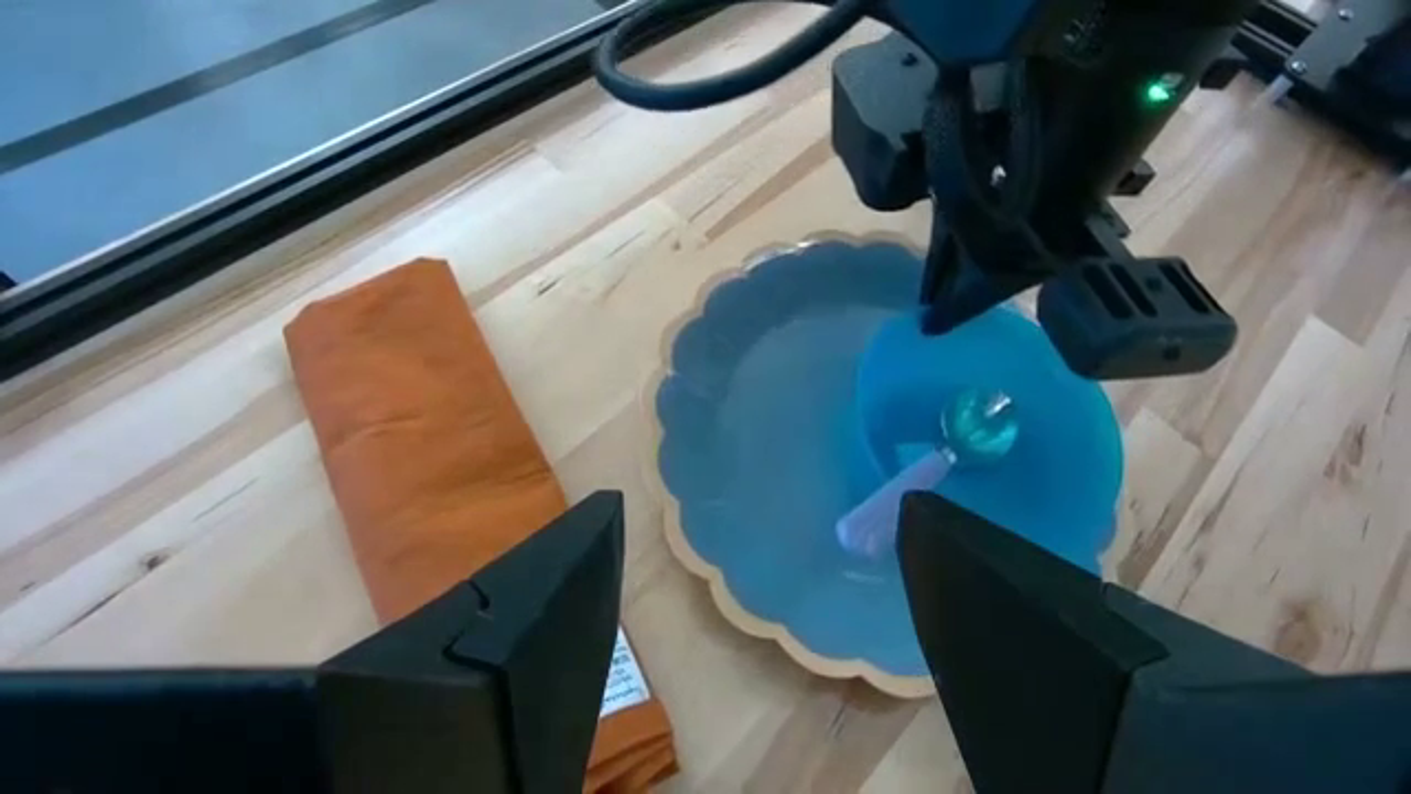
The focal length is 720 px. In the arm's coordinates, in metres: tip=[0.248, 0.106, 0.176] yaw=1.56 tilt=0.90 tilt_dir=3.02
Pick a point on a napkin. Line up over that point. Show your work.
Napkin: at (419, 462)
Spot straight below the gripper: (674, 711)
Error right in the image ≈ -0.106 m
Error up in the image ≈ 0.086 m
Image right, in the arm's axes = (cos(yaw), sin(yaw)) = (cos(1.56), sin(1.56)) = (0.011, 1.000)
Image up, in the arm's axes = (-sin(yaw), cos(yaw)) = (-1.000, 0.011)
Move = error right * image right + error up * image up = -0.106 * (0.011, 1.000) + 0.086 * (-1.000, 0.011) = (-0.087, -0.105) m
Target = tip + move = (0.248, 0.106) + (-0.087, -0.105) = (0.161, 0.001) m
Distance to move = sqrt((-0.087)^2 + (-0.105)^2) = 0.136 m
Lined up to begin with (within 0.02 m)? 0.136 >= 0.02, so no
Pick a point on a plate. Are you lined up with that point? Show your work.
Plate: at (750, 442)
Spot straight below the gripper: (674, 711)
Error right in the image ≈ 0.031 m
Error up in the image ≈ 0.113 m
Image right, in the arm's axes = (cos(yaw), sin(yaw)) = (cos(1.56), sin(1.56)) = (0.011, 1.000)
Image up, in the arm's axes = (-sin(yaw), cos(yaw)) = (-1.000, 0.011)
Move = error right * image right + error up * image up = 0.031 * (0.011, 1.000) + 0.113 * (-1.000, 0.011) = (-0.113, 0.032) m
Target = tip + move = (0.248, 0.106) + (-0.113, 0.032) = (0.135, 0.138) m
Distance to move = sqrt((-0.113)^2 + 0.032^2) = 0.117 m
Lined up (within 0.02 m)? 0.117 >= 0.02, so no
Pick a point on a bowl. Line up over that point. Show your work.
Bowl: at (1037, 477)
Spot straight below the gripper: (674, 711)
Error right in the image ≈ 0.158 m
Error up in the image ≈ 0.096 m
Image right, in the arm's axes = (cos(yaw), sin(yaw)) = (cos(1.56), sin(1.56)) = (0.011, 1.000)
Image up, in the arm's axes = (-sin(yaw), cos(yaw)) = (-1.000, 0.011)
Move = error right * image right + error up * image up = 0.158 * (0.011, 1.000) + 0.096 * (-1.000, 0.011) = (-0.094, 0.159) m
Target = tip + move = (0.248, 0.106) + (-0.094, 0.159) = (0.154, 0.265) m
Distance to move = sqrt((-0.094)^2 + 0.159^2) = 0.185 m
Lined up to begin with (within 0.02 m)? 0.185 >= 0.02, so no
